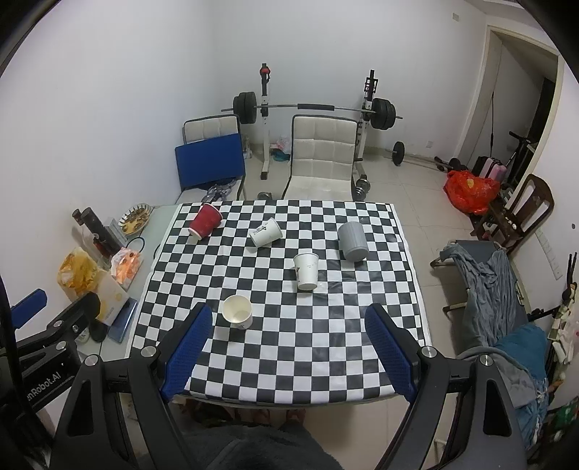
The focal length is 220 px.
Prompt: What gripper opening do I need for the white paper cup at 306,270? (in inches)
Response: ~2.4 inches

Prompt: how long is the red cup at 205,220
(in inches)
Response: ~4.8 inches

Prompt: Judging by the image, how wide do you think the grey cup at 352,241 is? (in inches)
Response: ~3.4 inches

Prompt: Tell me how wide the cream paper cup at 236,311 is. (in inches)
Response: ~2.9 inches

